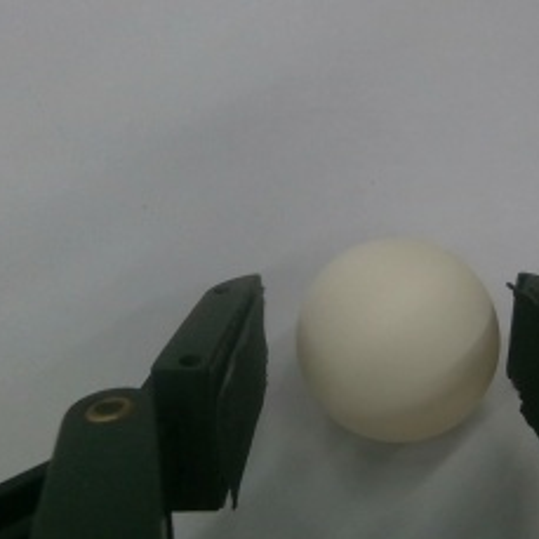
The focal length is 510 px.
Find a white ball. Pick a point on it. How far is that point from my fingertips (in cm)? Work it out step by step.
Where the fingertips would meet: pixel (382, 316), depth ≈ 11.4 cm
White ball: pixel (398, 344), depth ≈ 8.7 cm
Forward = object depth - fingertip depth = 8.7 - 11.4 = -2.7 cm
Right of the fingertips ≈ 0.1 cm
Down from the fingertips ≈ 0.3 cm
Straight-line distance = sqrt(forward^2 + right^2 + down^2) = sqrt((-2.7)^2 + 0.1^2 + 0.3^2) = 2.7 cm
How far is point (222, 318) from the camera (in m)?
0.079
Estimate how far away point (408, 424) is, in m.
0.094
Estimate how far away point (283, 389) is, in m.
0.117
